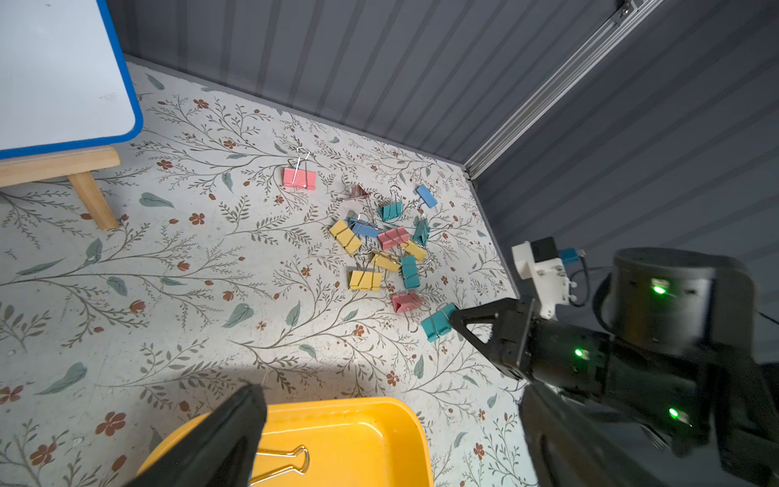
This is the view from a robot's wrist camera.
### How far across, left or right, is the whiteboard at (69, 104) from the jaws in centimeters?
Left 25.1 cm.

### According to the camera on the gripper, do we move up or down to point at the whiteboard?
Up.

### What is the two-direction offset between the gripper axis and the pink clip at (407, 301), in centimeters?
Right 2.9 cm and down 18.8 cm.

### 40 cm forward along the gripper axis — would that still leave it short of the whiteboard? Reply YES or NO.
NO.

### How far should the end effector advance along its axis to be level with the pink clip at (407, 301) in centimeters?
28.8 cm.

